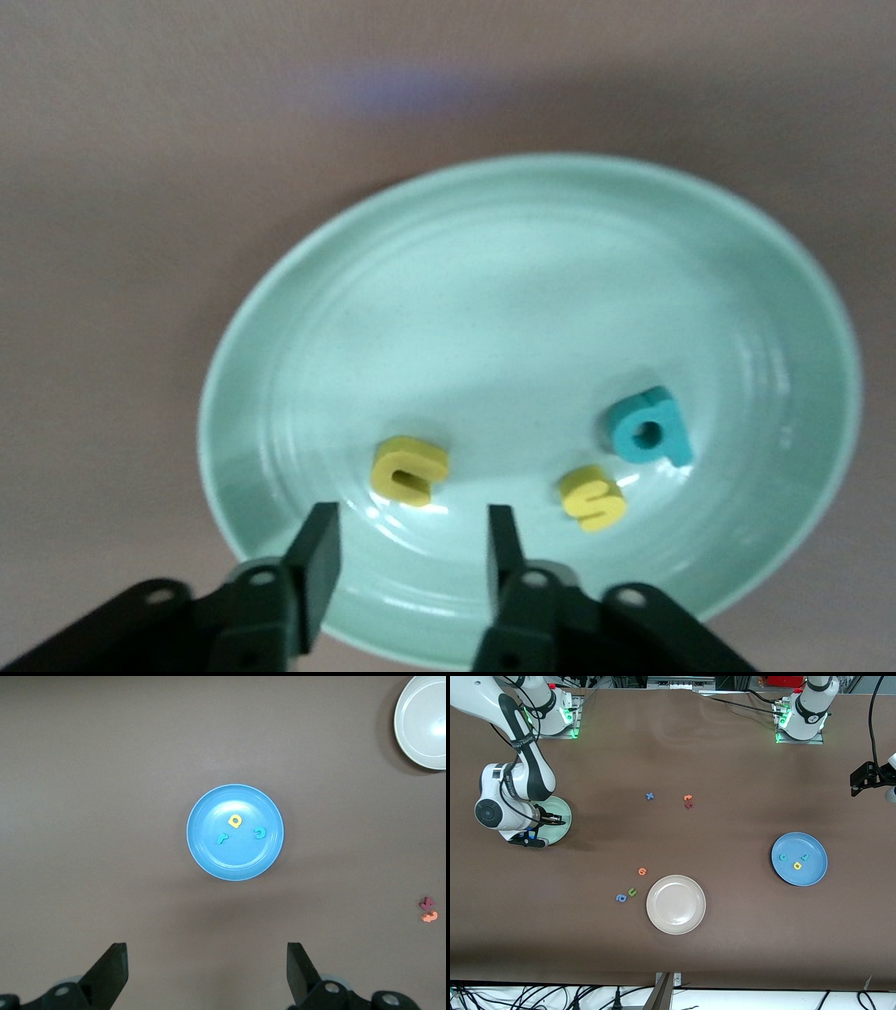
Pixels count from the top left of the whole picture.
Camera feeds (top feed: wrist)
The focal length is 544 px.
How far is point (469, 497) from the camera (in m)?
0.20
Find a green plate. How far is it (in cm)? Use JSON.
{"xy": [352, 323], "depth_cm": 16.5}
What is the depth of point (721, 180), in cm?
15.0
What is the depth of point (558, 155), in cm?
14.7
